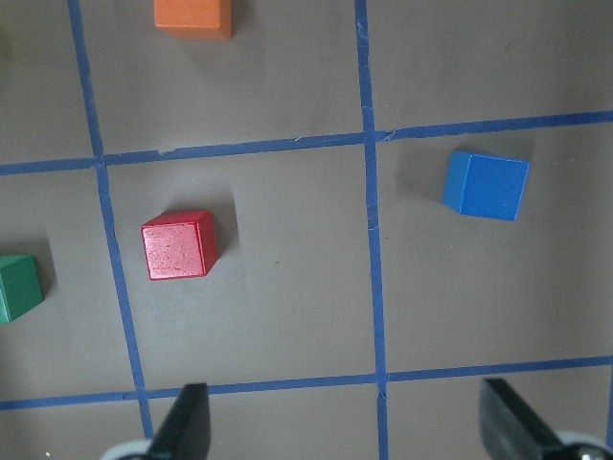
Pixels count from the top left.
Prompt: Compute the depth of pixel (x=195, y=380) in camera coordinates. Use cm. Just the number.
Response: 45.0

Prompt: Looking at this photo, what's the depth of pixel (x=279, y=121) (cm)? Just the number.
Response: 39.2

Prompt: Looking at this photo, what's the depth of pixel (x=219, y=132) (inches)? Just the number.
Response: 15.6

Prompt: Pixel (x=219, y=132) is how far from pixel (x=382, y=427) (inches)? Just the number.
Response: 13.2

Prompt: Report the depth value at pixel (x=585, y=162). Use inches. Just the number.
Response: 15.7

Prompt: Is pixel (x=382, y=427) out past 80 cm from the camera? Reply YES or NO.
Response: NO

